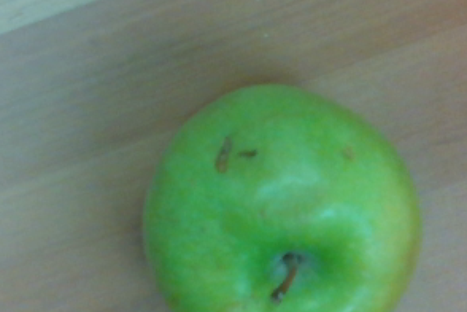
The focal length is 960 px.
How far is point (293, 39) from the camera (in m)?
0.28
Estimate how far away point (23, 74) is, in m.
0.27
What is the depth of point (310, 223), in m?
0.22
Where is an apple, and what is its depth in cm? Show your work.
Pixel: (281, 225)
Endpoints: (157, 169), (403, 292)
Size in the image = √((403 - 157)² + (292 - 169)²) = 275 px
Actual size ≈ 6.4 cm
Depth = focal length · actual size / size in the image = 960 · 6.4 / 275 = 22.3 cm
